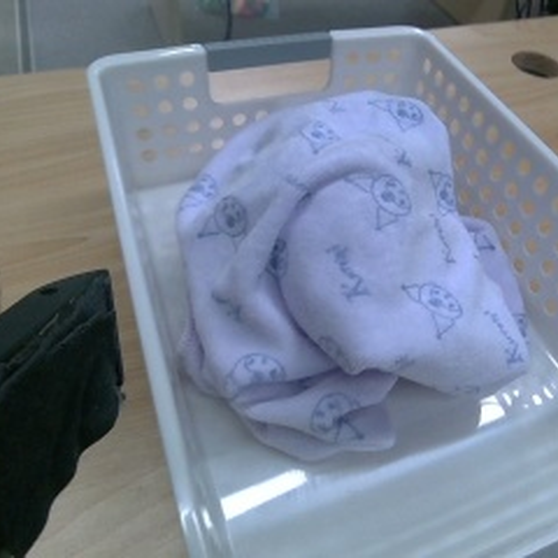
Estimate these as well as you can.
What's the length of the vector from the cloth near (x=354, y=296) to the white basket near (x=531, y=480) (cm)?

Straight line: 12.5 cm.

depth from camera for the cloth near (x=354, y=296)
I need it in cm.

Roughly 19.7 cm.

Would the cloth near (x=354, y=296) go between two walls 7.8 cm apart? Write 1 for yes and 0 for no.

0

